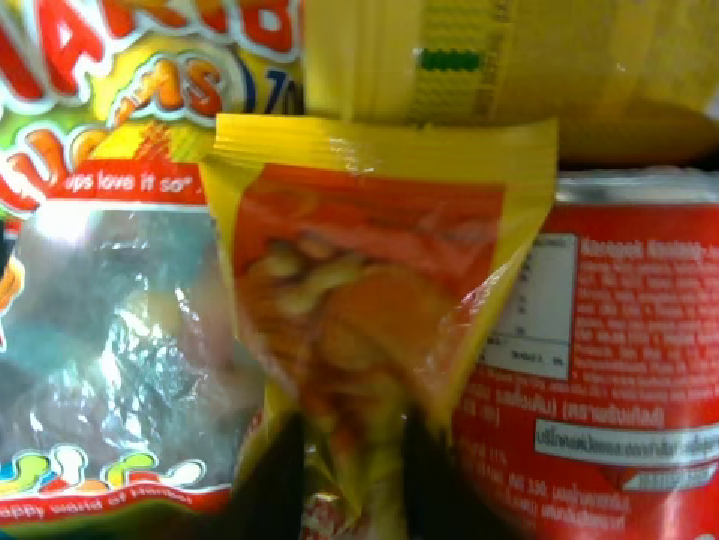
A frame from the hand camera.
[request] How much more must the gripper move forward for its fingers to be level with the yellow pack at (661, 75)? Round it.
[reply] 2 cm
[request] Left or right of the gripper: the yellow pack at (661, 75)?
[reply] Right
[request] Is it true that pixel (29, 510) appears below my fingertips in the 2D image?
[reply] Yep
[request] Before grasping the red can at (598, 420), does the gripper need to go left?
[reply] Nope
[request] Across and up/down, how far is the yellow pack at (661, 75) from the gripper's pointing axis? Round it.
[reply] Right 6 cm, then up 7 cm
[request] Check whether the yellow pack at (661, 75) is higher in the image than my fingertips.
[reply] Yep
